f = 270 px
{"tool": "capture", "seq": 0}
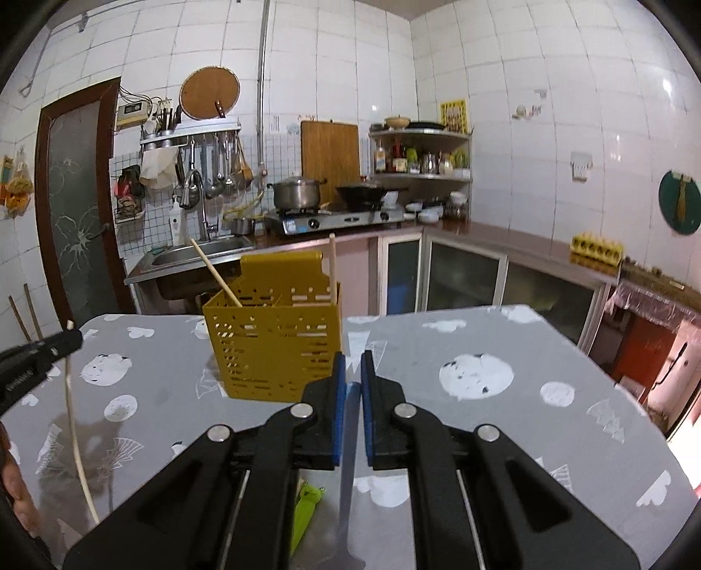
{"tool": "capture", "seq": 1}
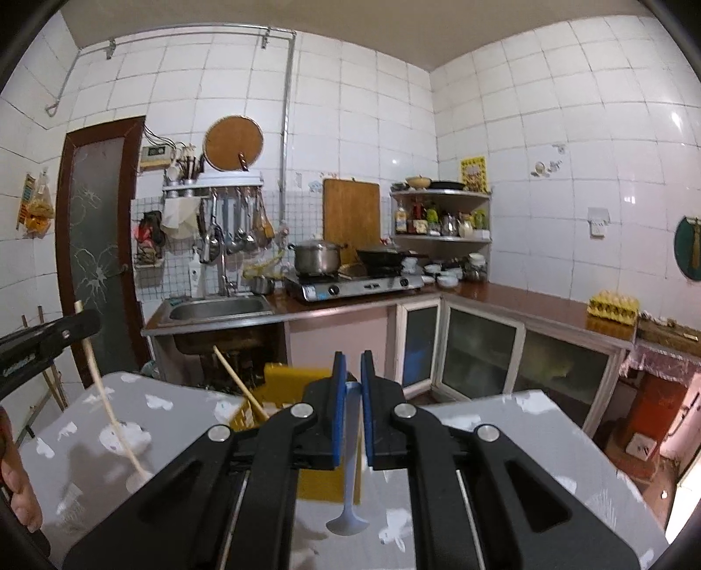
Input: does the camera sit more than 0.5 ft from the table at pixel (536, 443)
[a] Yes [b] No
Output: [a]
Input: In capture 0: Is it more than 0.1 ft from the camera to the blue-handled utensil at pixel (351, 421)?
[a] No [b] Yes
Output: [b]
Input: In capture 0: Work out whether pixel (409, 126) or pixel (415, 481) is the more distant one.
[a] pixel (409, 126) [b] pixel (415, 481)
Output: [a]
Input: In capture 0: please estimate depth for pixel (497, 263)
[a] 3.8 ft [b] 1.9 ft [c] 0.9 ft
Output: [a]
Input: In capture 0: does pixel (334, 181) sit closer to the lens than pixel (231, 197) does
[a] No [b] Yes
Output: [a]
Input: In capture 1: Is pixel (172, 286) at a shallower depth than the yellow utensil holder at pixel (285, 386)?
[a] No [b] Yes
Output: [a]
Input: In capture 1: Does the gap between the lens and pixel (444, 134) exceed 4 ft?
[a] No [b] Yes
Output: [b]
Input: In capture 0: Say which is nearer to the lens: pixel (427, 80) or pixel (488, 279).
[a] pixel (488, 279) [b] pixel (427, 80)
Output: [a]
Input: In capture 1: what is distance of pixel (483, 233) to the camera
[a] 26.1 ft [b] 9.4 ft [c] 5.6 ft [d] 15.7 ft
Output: [c]
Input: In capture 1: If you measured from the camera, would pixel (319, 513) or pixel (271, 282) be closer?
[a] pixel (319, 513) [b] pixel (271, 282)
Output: [a]
